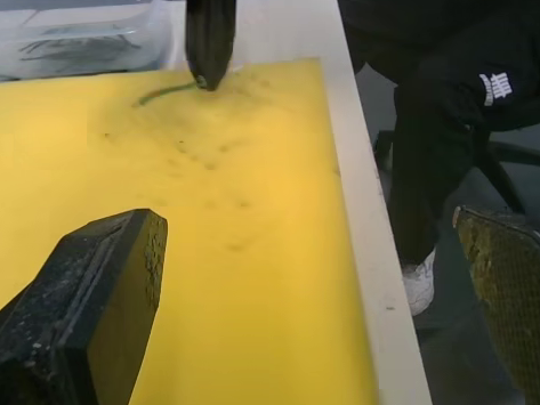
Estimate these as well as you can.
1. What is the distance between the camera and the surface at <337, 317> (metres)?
0.193
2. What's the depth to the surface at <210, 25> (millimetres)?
299
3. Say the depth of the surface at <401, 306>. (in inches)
8.1
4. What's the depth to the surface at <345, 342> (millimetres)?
184
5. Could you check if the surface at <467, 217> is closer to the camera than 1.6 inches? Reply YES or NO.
NO
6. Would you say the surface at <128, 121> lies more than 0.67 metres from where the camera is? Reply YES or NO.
NO
